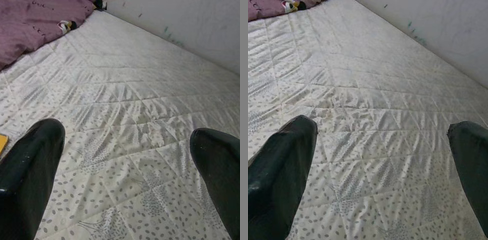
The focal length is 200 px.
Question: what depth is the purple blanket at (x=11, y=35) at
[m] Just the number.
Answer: 0.631

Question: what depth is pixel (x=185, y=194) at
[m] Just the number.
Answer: 0.472

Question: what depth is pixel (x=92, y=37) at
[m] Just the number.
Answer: 0.910

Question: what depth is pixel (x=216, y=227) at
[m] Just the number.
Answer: 0.440

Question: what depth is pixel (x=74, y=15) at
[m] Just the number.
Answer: 0.943

